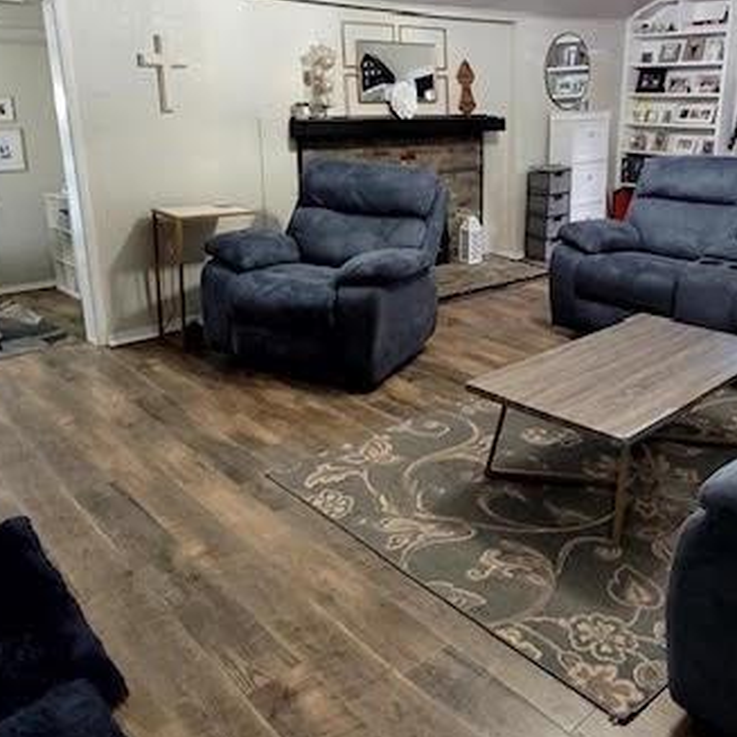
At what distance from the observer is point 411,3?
186 inches

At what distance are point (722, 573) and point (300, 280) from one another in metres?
2.43

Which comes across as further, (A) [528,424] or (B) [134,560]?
(A) [528,424]

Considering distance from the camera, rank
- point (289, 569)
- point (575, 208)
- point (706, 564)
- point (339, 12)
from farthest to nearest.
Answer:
1. point (575, 208)
2. point (339, 12)
3. point (289, 569)
4. point (706, 564)

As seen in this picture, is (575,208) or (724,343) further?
(575,208)

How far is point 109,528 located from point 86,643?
2.02 feet

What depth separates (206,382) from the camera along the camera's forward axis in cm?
363

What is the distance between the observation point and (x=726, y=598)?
4.82ft

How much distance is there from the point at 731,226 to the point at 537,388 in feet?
7.08

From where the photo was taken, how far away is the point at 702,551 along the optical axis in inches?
58.8

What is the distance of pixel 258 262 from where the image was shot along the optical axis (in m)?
3.77

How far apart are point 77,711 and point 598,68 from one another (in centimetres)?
583

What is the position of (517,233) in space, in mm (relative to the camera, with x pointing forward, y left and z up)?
(5889, -1246, 1137)

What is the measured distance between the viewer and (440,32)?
4980 mm

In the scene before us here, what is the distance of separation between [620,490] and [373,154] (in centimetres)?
341

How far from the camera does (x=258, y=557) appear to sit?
2.31 m

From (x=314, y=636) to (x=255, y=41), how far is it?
3492mm

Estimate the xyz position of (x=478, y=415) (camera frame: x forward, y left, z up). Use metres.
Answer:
(3.11, -0.48, -0.19)

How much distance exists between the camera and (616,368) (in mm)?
2538

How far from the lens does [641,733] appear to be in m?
1.65

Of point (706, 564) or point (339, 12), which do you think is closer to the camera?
point (706, 564)

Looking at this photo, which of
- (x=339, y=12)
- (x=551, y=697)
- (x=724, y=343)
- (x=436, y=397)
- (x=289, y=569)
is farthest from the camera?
(x=339, y=12)

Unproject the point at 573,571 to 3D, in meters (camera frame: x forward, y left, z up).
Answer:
(2.15, -0.60, -0.57)
